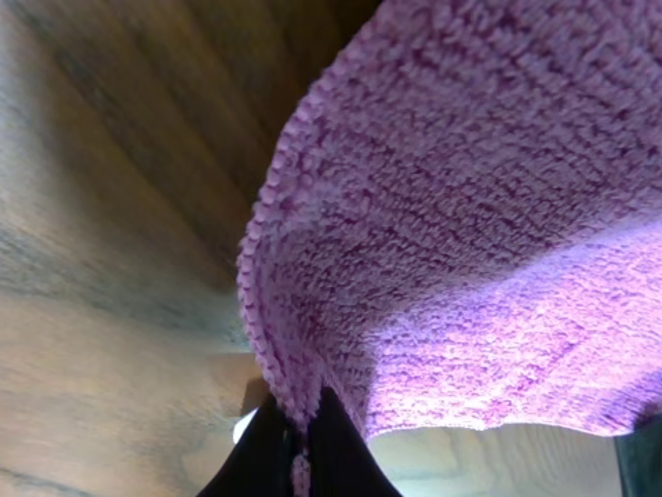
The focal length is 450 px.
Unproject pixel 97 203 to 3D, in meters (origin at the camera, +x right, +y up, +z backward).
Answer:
(-0.035, 0.007, -0.064)

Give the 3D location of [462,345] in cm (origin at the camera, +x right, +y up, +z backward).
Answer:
(3.9, -2.9, -13.5)

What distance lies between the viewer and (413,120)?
7.5 cm

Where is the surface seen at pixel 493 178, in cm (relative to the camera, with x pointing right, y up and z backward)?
(3.2, 1.4, -9.1)

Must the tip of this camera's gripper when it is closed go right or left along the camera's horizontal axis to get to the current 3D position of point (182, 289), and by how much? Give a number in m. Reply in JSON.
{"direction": "left", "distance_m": 0.020}

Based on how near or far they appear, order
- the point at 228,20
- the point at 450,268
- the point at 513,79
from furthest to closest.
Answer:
1. the point at 450,268
2. the point at 513,79
3. the point at 228,20

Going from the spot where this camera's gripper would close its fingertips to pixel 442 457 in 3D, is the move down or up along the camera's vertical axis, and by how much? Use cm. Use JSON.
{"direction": "down", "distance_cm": 6.8}

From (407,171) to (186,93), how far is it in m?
0.041

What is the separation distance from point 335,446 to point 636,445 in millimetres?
225

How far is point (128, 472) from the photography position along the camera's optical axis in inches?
4.64

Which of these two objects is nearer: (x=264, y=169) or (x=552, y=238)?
(x=264, y=169)

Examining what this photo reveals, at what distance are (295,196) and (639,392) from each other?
0.212m

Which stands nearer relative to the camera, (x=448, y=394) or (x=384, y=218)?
(x=384, y=218)

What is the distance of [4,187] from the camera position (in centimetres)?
5.7

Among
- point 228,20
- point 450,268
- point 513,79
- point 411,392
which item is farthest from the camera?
point 411,392

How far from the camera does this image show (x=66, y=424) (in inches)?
3.71

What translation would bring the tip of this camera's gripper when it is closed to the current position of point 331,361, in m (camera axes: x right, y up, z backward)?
(0.008, 0.006, -0.016)

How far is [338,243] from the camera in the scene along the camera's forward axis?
8.9 cm

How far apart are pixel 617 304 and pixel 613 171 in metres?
0.076

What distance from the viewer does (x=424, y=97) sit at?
7.2 cm

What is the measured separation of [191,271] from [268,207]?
0.021 meters

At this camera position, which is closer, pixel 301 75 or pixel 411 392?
pixel 301 75

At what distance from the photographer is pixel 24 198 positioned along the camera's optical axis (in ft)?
0.193

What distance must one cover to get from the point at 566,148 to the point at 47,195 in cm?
9.4

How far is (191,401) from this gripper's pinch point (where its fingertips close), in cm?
2.9

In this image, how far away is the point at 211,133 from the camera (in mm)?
64

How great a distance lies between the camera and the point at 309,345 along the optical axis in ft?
0.328
